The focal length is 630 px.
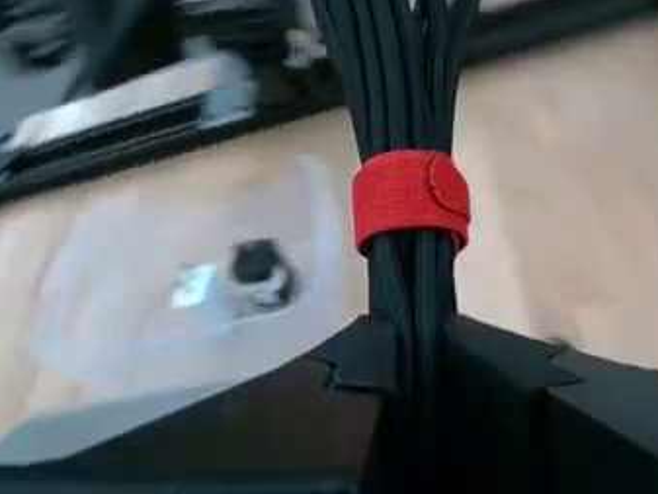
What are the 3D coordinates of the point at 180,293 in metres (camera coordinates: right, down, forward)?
(-0.105, 0.033, 0.453)

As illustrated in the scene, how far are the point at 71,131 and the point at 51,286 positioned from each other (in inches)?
9.43

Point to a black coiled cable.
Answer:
(381,47)

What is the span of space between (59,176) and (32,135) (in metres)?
0.123

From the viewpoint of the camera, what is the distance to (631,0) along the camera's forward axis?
1.809 ft

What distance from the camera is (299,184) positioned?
1.870 feet

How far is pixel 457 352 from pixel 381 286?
0.067ft

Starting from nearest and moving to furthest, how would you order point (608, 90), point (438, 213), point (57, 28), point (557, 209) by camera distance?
point (438, 213)
point (57, 28)
point (557, 209)
point (608, 90)

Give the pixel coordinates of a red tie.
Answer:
(412, 200)

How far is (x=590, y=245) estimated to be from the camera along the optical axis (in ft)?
1.363

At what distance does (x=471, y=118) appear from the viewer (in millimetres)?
547

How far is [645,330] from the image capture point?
36.3cm

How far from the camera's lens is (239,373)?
0.452 metres

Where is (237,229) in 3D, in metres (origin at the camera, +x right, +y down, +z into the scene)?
(-0.080, -0.016, 0.560)

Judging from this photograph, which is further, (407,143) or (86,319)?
(86,319)

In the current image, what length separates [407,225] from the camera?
103 mm

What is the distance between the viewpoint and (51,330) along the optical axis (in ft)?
1.838

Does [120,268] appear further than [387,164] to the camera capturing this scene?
Yes

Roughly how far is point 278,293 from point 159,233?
0.183m
